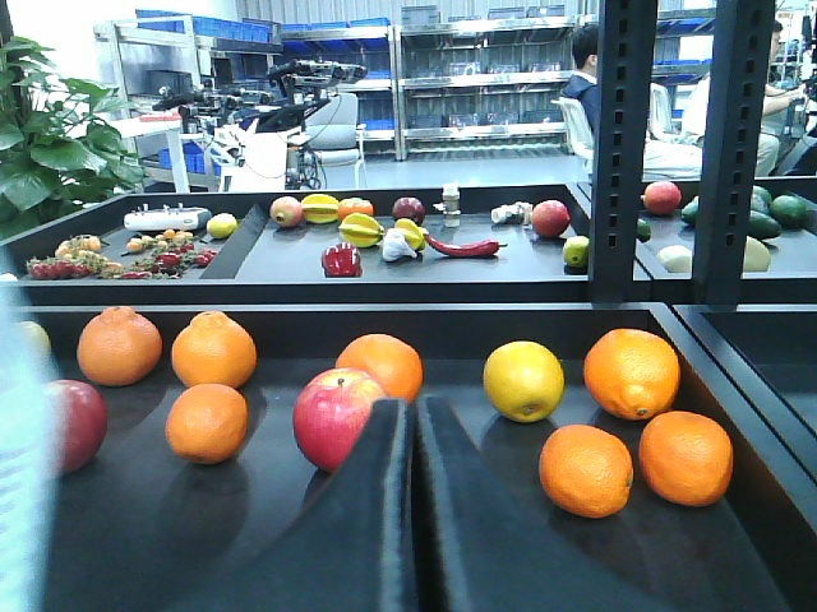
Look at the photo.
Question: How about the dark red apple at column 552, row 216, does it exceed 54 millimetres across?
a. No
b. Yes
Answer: b

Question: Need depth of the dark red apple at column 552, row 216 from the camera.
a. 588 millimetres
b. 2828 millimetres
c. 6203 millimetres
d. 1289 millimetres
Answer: d

